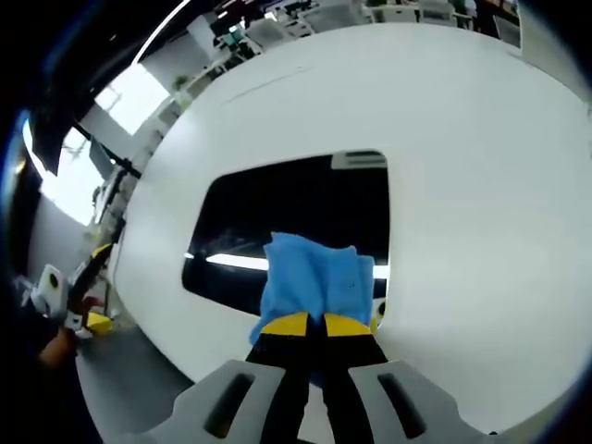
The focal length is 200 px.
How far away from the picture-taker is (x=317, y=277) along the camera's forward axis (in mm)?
118

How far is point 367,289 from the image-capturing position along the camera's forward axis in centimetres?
11.4

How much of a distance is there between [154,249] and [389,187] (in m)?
0.373

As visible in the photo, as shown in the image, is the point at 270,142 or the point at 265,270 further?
the point at 270,142

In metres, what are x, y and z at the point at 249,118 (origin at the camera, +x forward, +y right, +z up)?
(0.310, -0.105, 0.199)

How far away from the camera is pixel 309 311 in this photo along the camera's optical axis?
10.9cm

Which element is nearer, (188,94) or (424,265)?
(424,265)

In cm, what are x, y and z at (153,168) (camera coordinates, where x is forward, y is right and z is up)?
(50.8, -54.1, 20.4)

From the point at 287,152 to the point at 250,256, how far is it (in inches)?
5.13

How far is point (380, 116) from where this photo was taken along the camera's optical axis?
0.629 feet

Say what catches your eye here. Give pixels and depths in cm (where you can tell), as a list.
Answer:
- blue cleaning cloth (317, 281): 11.7 cm
- white table (481, 166)

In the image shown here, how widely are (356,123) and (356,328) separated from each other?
20.9 centimetres

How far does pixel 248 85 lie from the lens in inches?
17.17

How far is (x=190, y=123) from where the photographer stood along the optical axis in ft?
1.700

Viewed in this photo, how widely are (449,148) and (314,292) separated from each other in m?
0.182

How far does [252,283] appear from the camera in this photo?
16.1 centimetres

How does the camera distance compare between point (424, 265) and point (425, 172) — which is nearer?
point (424, 265)

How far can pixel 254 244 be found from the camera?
6.95 inches
